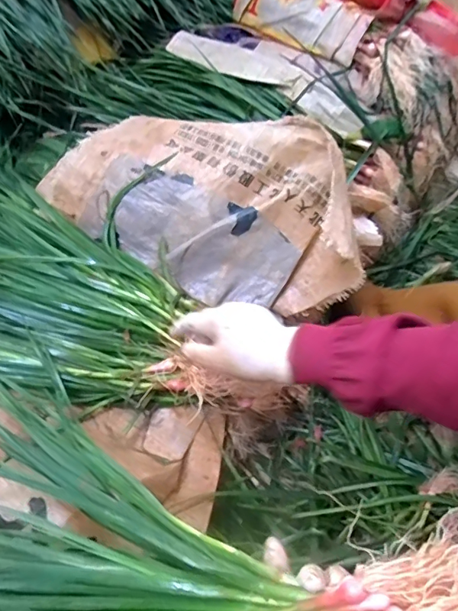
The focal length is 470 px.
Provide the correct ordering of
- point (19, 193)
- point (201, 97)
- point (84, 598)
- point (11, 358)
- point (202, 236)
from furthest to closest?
1. point (201, 97)
2. point (19, 193)
3. point (202, 236)
4. point (11, 358)
5. point (84, 598)

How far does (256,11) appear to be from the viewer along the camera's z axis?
0.989m

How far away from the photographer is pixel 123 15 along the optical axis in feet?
3.010

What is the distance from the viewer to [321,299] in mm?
657

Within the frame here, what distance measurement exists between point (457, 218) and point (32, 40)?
2.750ft

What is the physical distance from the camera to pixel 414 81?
0.862 metres

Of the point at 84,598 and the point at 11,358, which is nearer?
the point at 84,598

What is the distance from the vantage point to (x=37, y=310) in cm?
60.5

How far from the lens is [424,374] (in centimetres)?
37.5

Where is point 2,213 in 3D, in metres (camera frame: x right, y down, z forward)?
(-0.318, -0.129, 0.666)

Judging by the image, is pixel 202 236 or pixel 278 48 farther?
pixel 278 48

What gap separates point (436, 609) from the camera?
29.5cm

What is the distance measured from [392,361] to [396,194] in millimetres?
552

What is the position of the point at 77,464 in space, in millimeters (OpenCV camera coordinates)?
(-158, 166, 495)

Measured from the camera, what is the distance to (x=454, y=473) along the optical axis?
2.218ft

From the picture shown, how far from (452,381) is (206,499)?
32.9cm

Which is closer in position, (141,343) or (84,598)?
(84,598)

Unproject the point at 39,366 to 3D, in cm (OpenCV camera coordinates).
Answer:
(-22.8, 7.4, 57.0)

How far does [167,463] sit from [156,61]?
0.770 metres

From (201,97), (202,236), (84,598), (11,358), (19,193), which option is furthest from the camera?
(201,97)

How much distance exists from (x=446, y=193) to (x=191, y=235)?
713 millimetres

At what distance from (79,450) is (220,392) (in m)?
0.188

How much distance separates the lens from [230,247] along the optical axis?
0.653 m
